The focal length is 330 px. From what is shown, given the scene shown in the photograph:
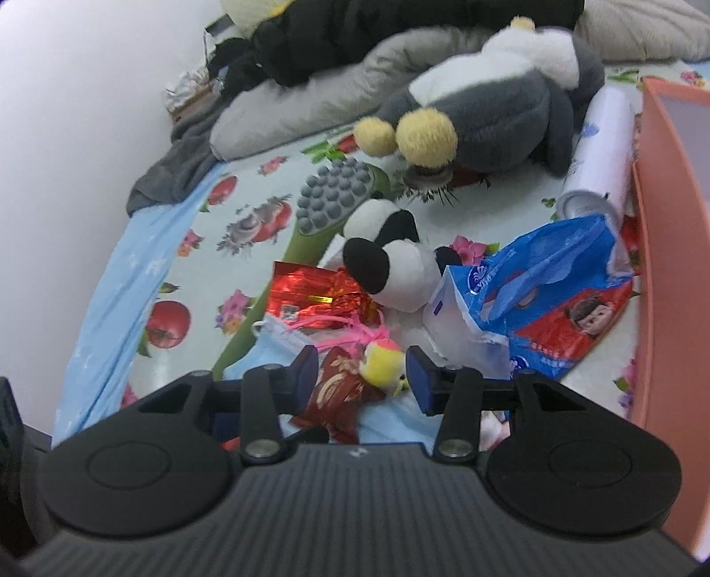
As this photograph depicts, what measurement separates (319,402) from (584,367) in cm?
18.5

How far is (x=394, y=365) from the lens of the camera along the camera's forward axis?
0.201m

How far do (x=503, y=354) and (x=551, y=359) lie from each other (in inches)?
1.54

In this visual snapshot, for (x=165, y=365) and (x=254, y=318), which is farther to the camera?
(x=165, y=365)

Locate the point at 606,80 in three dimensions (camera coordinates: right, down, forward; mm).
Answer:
(365, -290, 317)

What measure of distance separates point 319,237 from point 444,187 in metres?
0.139

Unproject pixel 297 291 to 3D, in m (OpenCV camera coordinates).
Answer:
(-0.055, 0.014, 0.286)

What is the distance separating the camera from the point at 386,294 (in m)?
0.229

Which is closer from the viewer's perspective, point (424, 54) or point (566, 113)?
point (566, 113)

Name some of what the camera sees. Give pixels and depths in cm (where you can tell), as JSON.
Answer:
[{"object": "white spray can", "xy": [598, 150], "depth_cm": 20.7}, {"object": "blue plastic bag", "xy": [546, 289], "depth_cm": 18.9}, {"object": "pink open box", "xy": [666, 231]}, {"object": "small yellow plush toy", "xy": [382, 361], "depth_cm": 20.3}]

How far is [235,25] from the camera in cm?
135.1

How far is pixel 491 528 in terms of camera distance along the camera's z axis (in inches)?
1.50

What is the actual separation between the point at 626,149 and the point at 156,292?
613mm

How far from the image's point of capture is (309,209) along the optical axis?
12.97 inches

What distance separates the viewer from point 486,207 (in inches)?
11.49

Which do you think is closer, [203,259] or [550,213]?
[550,213]

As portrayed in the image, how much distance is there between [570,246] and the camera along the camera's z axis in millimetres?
178

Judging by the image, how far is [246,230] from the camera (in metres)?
0.430
